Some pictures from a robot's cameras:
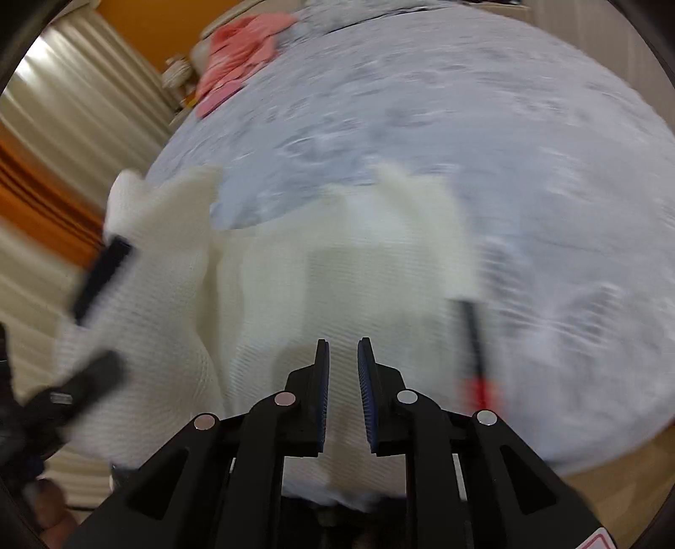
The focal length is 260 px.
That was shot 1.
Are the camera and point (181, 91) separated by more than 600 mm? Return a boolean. true
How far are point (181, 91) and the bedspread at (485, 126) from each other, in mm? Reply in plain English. Between point (181, 91) and the bedspread at (485, 126), the distance is 2537 mm.
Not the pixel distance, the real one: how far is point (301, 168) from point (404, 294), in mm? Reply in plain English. The vector from point (301, 168) to point (404, 294) has a length of 244 mm.
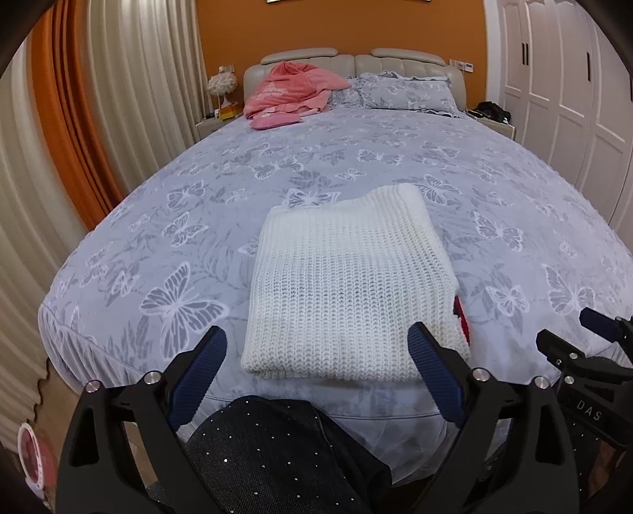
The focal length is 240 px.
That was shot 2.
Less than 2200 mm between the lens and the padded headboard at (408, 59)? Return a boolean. true
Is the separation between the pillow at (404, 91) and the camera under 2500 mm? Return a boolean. true
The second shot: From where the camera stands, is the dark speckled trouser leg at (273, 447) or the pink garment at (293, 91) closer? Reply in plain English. Comparing how far the dark speckled trouser leg at (273, 447) and the pink garment at (293, 91) are from the camera, the nearer is the dark speckled trouser leg.
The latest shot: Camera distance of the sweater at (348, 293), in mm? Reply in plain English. From the lens, the sweater at (348, 293) is about 224 mm away.
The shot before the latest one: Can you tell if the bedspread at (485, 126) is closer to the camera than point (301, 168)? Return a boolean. true
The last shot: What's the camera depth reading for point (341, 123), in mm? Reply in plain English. The distance from the camera to point (341, 123) comes out to 980 mm.
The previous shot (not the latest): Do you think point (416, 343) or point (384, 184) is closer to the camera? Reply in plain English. Point (416, 343) and point (384, 184) differ in depth, and the closer of them is point (416, 343).
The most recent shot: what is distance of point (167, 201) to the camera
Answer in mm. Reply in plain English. The camera is separated from point (167, 201) by 547 mm.
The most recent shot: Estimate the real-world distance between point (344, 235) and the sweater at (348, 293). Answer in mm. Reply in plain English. Straight-line distance, point (344, 235) to the sweater at (348, 293): 78 mm.
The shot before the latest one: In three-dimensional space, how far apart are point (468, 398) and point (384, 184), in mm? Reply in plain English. The segment joining point (468, 398) and point (384, 184) has a length of 218 mm.
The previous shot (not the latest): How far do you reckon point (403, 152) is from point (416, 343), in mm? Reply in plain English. A straight line from point (403, 152) to point (416, 343) would be 220 mm long.
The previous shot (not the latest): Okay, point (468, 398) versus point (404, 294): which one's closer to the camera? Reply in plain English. Measured from the camera, the closer of point (468, 398) and point (404, 294) is point (468, 398).
